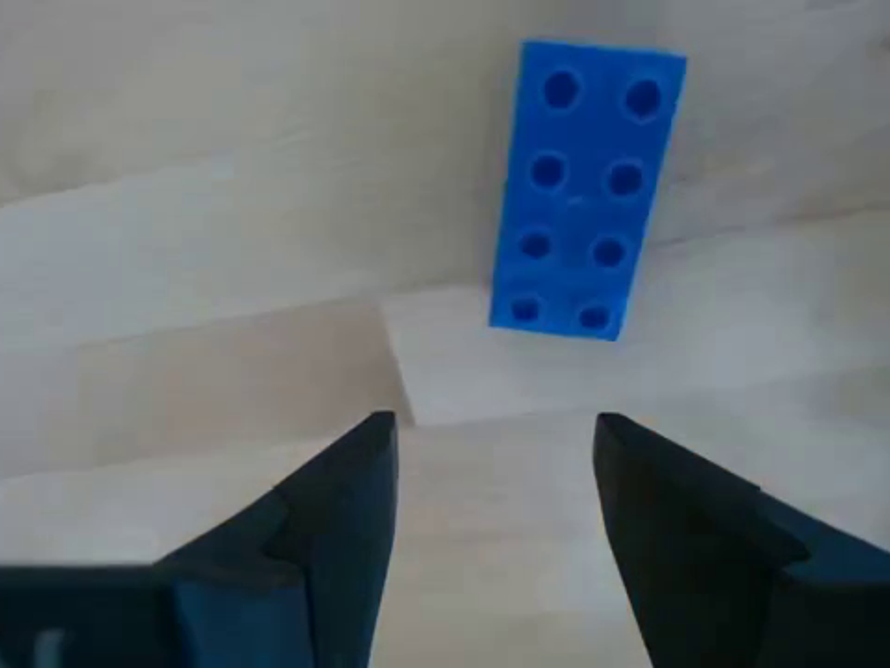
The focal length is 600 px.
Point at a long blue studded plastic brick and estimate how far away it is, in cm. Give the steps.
Position in the image: (588, 192)
Opposite edges: (569, 336), (604, 47)
Size in the image = √((604 - 569)² + (336 - 47)²) = 291 px
Real size ≈ 6.2 cm
Depth = focal length × real size / size in the image = 600 × 6.2 / 291 = 12.8 cm
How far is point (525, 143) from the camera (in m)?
0.121
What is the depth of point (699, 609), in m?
0.073
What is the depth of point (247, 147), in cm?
15.8
